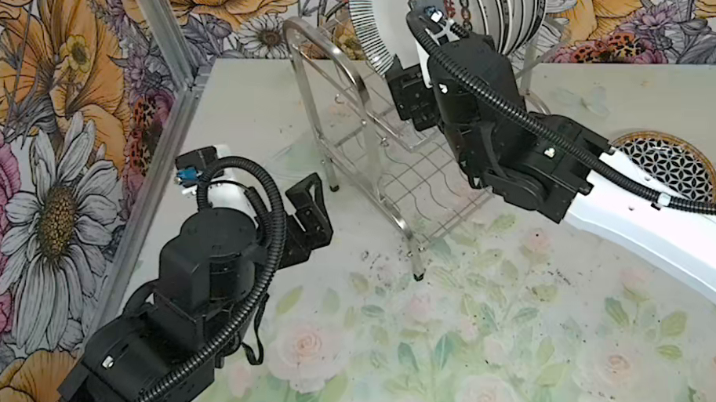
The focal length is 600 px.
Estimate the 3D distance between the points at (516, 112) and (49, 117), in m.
0.753
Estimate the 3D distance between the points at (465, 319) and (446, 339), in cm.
4.2
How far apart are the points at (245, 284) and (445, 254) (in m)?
0.518
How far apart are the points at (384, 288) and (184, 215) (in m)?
0.384
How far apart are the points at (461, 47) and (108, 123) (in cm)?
75.8
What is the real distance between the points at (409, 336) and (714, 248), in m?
0.544
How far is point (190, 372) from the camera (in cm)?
42.5
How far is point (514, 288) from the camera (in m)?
0.936
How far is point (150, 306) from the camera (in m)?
0.491
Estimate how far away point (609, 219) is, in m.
0.486
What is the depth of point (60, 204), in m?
0.873
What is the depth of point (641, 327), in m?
0.897
